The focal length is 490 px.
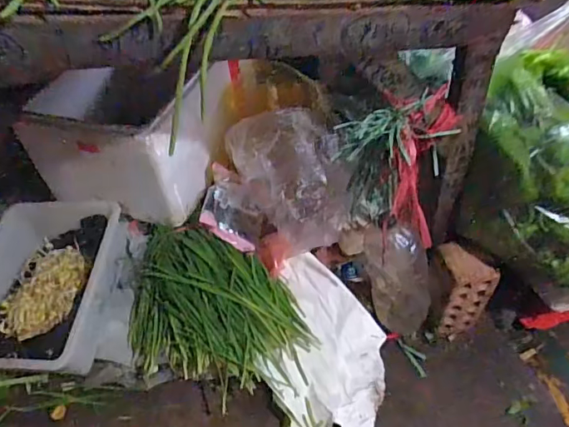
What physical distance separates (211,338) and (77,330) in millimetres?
214

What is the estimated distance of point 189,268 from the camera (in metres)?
0.831

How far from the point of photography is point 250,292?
83.2cm

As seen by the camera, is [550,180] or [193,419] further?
[193,419]

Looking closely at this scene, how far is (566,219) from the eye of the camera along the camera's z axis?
70.7 centimetres

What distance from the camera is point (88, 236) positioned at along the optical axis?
36.40 inches

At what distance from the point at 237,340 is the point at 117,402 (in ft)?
0.808

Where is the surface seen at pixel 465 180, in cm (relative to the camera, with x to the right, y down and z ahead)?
(28.4, -5.1, 78.2)

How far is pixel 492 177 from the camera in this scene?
73.8cm

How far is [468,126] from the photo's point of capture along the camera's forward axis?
2.344ft

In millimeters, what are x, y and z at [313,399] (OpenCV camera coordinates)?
(48, 322, 826)

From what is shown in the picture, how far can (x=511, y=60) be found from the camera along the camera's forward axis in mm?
752

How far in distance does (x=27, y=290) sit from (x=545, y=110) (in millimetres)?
874

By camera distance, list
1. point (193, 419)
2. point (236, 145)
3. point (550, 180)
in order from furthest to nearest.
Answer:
point (236, 145)
point (193, 419)
point (550, 180)

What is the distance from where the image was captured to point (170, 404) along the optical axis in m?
0.794

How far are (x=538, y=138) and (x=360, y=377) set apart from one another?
0.478m

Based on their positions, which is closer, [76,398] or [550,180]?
[550,180]

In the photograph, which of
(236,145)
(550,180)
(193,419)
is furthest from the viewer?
(236,145)

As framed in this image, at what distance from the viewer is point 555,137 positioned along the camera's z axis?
2.260 ft

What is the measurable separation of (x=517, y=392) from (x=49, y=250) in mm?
900

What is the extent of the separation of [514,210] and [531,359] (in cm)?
48.0

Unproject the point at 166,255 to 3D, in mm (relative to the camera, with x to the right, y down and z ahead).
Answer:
(-211, 77, 854)
